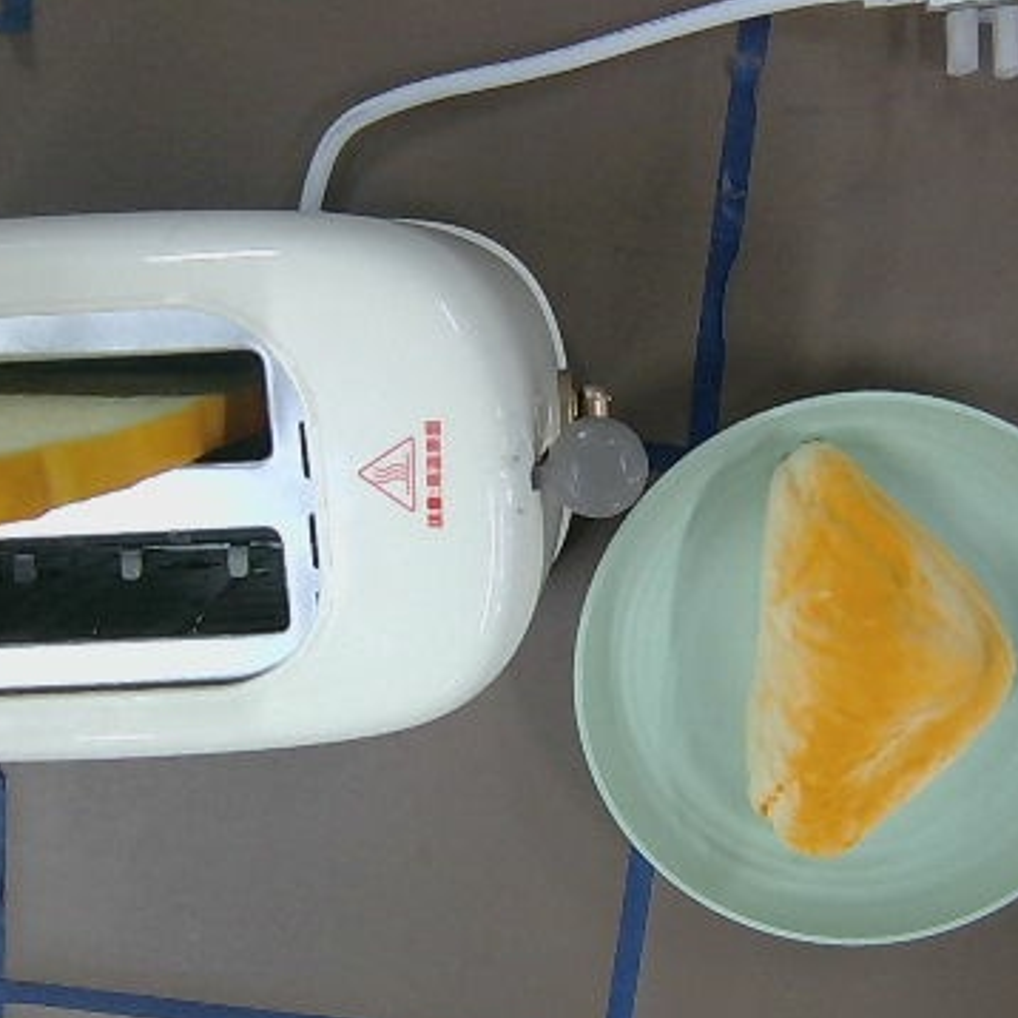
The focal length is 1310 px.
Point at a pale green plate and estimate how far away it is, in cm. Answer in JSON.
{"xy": [663, 661], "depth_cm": 46.8}
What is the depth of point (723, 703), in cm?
47.2
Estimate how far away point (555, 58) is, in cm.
42.7
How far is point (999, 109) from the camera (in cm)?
43.1
